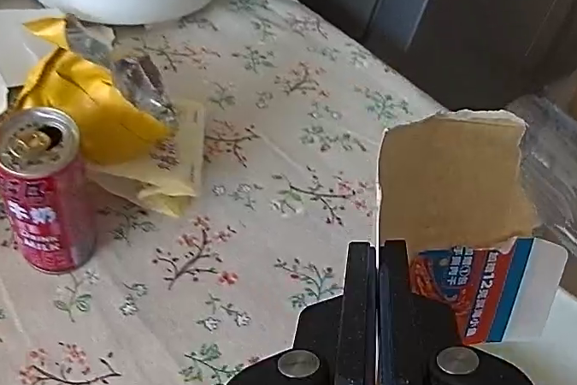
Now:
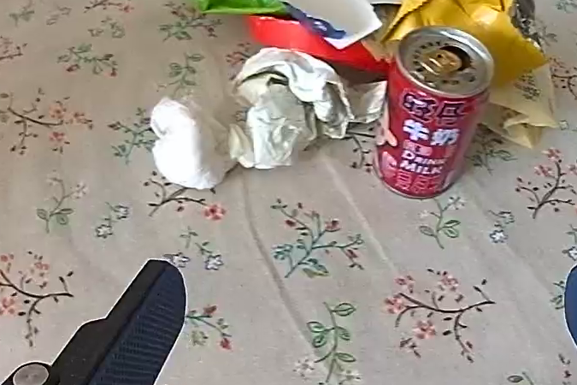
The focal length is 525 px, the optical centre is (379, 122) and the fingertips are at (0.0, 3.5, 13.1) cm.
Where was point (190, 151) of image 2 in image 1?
out of view
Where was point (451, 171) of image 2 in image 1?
[73, 247]
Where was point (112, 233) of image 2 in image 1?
out of view
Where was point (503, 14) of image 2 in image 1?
[113, 87]
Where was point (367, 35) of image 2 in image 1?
out of view
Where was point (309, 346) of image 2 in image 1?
out of view
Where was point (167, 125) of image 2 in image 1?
out of view
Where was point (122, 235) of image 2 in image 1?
out of view
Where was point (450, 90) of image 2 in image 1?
[31, 170]
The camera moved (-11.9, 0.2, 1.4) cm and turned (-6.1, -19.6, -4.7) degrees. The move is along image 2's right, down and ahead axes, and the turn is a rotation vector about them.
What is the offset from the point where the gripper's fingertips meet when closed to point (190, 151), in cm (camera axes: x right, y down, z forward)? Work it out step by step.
Same point in image 1: out of view, so can't triangulate
Depth by eye ≈ 26.2 cm
Right of the camera ≈ -9.8 cm
Down from the camera ≈ 1.5 cm
From the fingertips = (right, down, depth) - fingertips = (-9.8, 1.5, 26.2) - (0.0, 3.5, 13.1) = (-9.8, -2.0, 13.1) cm
If I closed now, would that point be between the fingertips? no
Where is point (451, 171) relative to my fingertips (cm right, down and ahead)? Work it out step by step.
Same point in image 1: (73, 247)
Lens distortion: too large to triangulate
Depth by eye ≈ 28.2 cm
Right of the camera = (x - centre x) · depth / focal length = (451 - 379) · 28.2 / 525 = 3.9 cm
Down from the camera = (y - centre y) · depth / focal length = (171 - 122) · 28.2 / 525 = 2.6 cm
From the fingertips = (right, down, depth) - fingertips = (3.9, 2.6, 28.2) - (0.0, 3.5, 13.1) = (3.9, -0.9, 15.1) cm
If I closed now, would that point be between the fingertips? no
